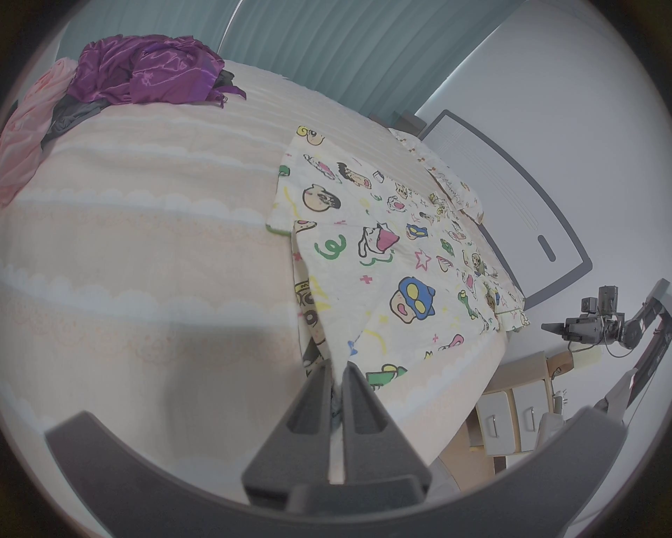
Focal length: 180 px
Which one is less deep in the scene, point [403, 214] or point [414, 169]? Answer: point [403, 214]
Say the depth of point [174, 195]. Answer: 10.2 centimetres
I'd like the distance from the camera to point [242, 215]. Answer: 12.6 centimetres
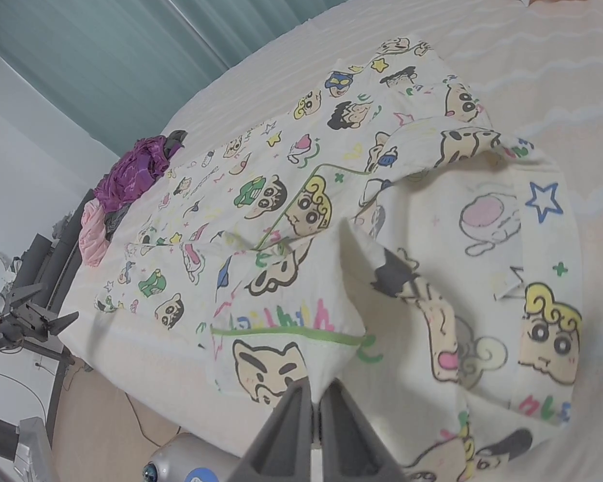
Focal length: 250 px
Which one is less deep in the scene, point [394, 89] or point [402, 163]? Answer: point [402, 163]
Say the depth of point [347, 66]. Answer: 30.5 centimetres
I'd like the distance from the camera to point [491, 364]. Answer: 8.9 centimetres
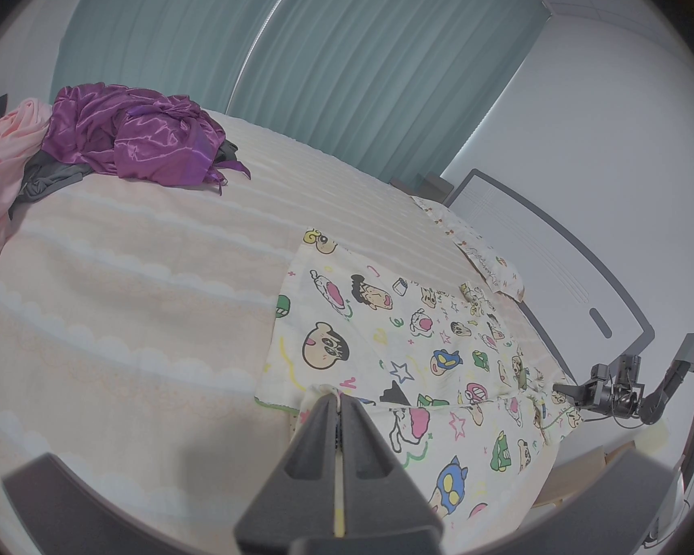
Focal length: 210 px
Which one is less deep in the scene, point [413, 227] or point [330, 317]? Answer: point [330, 317]
Say the depth of point [226, 303]. Answer: 15.5 centimetres
I'd like the distance from the camera to point [239, 419]. Answer: 10.0 centimetres
